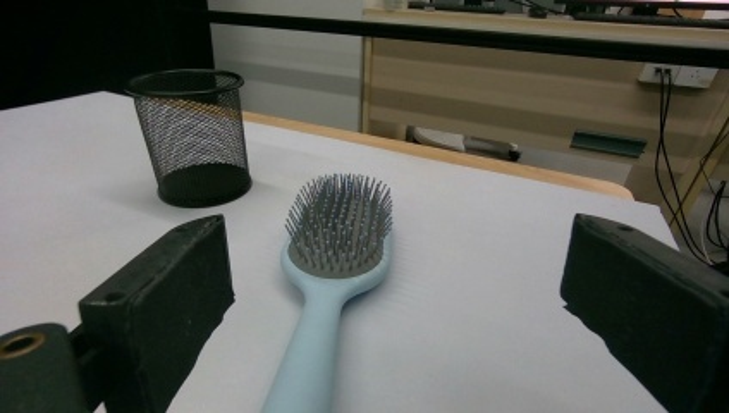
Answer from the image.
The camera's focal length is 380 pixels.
**Question:** Which has more distance from the camera: the surface at (375, 116) or the surface at (54, 260)?
**Answer:** The surface at (375, 116).

**Question:** Measure how far the surface at (360, 212) and the surface at (389, 131) are from each other.
**Answer:** 65.8 inches.

**Question:** Estimate the camera's range to the surface at (389, 131).
**Answer:** 73.6 inches.

**Question:** Any idea how far the surface at (494, 169) is from the surface at (707, 140)?
**Answer:** 43.5 inches.

**Question:** From where this photo was taken, how far away is the surface at (360, 212)?
**Answer:** 9.7 inches.

**Question:** distance camera the surface at (497, 195)
**Answer:** 14.3 inches.

**Question:** Depth of the surface at (707, 140) minus depth of the surface at (494, 169)?
**Answer:** 25.6 inches.

**Question:** Roughly how far is the surface at (54, 260) from the surface at (497, 195) in the actual scene?
**Answer:** 14.2 inches.

